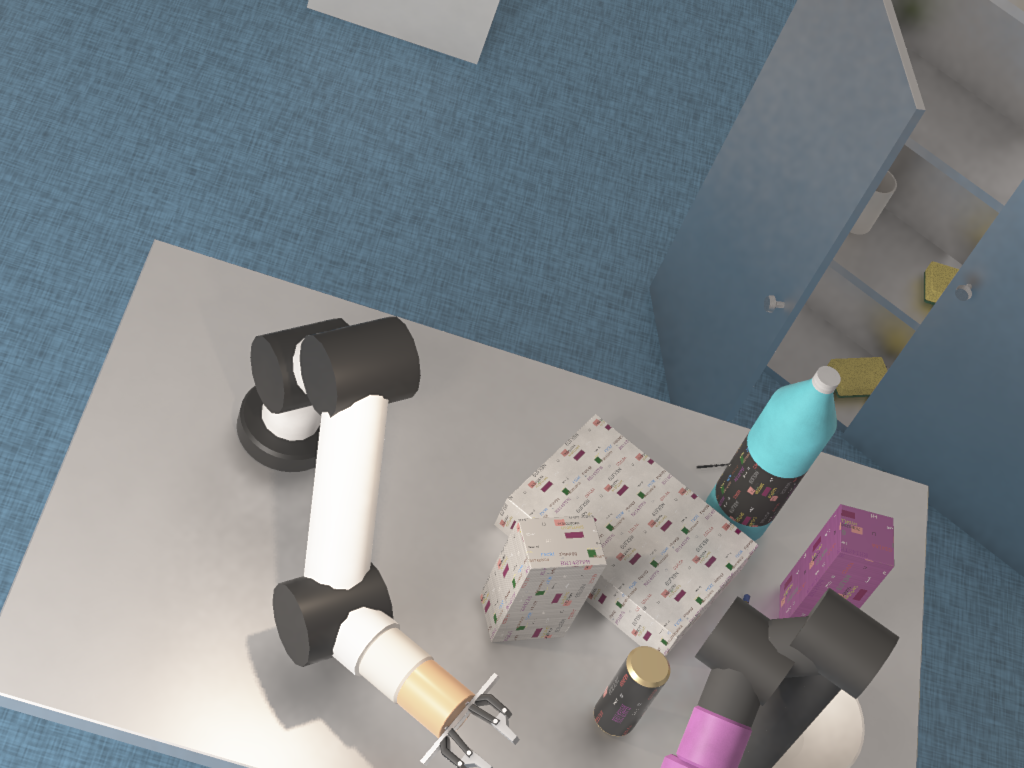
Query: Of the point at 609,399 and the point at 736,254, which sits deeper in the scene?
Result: The point at 736,254
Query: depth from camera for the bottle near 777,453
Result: 234 centimetres
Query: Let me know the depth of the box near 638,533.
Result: 237 centimetres
